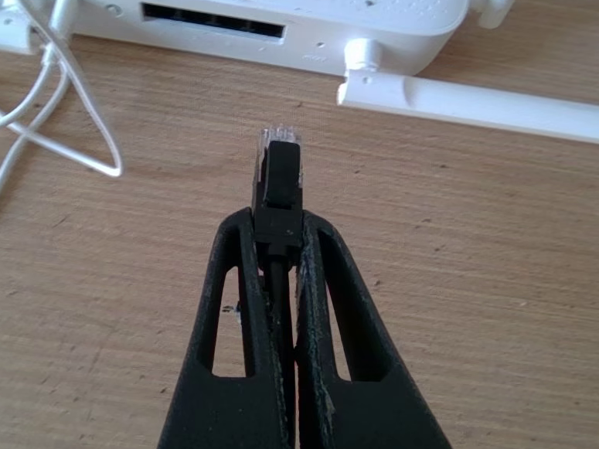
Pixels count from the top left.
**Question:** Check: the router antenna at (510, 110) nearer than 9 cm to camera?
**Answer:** no

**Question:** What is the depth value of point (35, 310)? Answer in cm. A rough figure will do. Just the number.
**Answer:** 18

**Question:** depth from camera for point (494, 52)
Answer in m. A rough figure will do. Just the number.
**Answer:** 0.24

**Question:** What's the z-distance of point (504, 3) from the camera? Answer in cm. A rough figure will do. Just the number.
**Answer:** 22

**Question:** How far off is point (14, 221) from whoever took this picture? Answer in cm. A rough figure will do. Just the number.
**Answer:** 19

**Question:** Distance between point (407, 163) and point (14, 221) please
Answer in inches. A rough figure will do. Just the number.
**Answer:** 6

